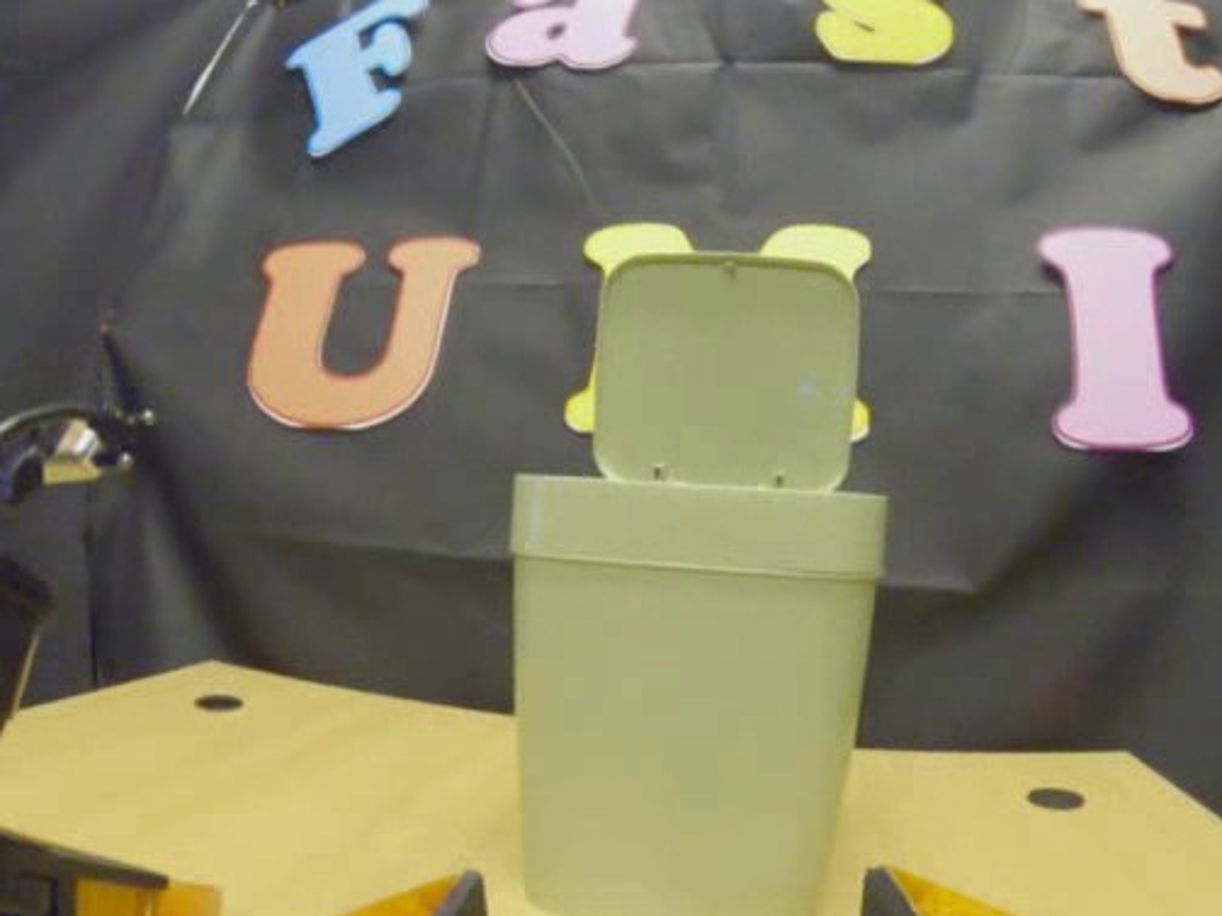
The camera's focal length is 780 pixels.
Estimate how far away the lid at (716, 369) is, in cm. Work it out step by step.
Actual span ≈ 18.8 cm
Edges: (597, 363), (854, 376)
Apparent span = sqrt((854 - 597)^2 + (376 - 363)^2) = 257 px
Distance = focal length * actual span / apparent span = 780 * 18.8 / 257 = 57.1 cm
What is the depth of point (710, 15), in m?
0.87
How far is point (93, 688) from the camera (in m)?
0.86
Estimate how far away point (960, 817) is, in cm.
59.9
